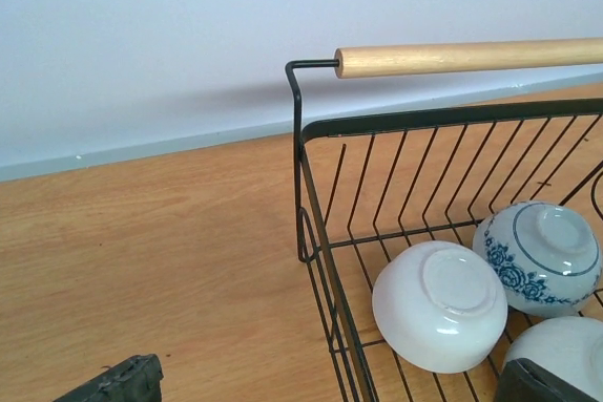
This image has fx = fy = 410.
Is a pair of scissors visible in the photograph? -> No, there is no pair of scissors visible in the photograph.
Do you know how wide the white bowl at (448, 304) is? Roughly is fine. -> 0.10 m
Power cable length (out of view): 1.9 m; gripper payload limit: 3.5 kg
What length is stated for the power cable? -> 1.9 m
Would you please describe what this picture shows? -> The picture shows upturned bowls, one bearing a blue floral pattern, in a dark wire basket with a wooden handle on a wood-grain surface beside a pale wall.
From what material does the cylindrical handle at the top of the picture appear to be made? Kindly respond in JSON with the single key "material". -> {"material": "wood"}
